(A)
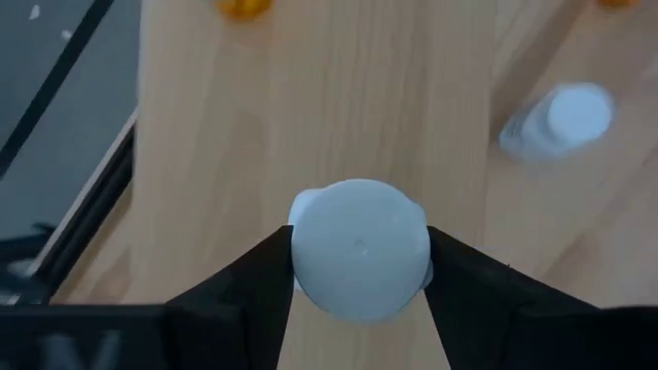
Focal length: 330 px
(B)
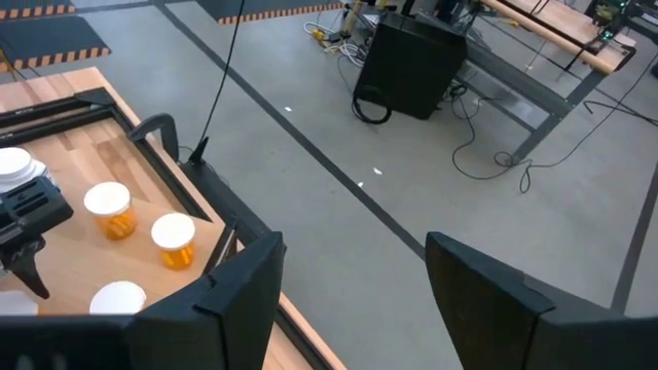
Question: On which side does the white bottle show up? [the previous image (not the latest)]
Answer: right

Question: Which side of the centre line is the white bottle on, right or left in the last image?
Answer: left

